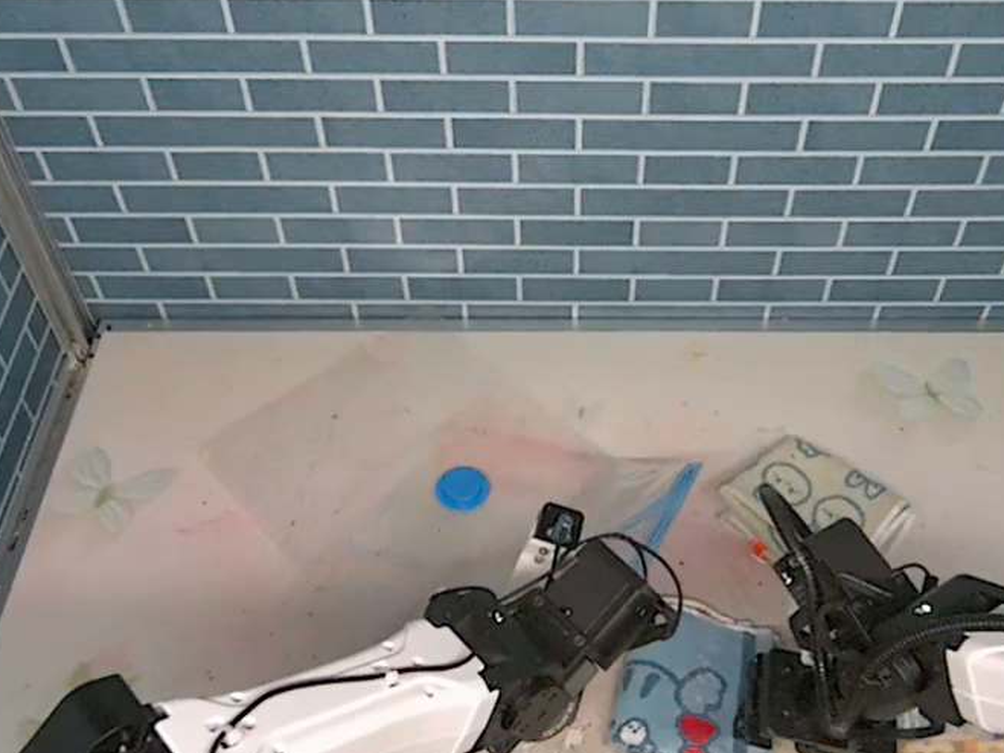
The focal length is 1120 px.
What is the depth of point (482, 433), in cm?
114.4
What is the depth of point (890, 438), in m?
1.148
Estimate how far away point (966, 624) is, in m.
0.637
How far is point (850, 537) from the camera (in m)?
0.736
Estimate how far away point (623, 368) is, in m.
1.225
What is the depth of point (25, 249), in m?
1.164
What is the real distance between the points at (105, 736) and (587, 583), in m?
0.304
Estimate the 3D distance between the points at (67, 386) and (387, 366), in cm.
36.6
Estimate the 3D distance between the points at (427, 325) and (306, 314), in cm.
13.7
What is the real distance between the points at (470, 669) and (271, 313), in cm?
78.0
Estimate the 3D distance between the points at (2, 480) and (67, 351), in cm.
20.0
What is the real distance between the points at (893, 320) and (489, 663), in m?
0.829
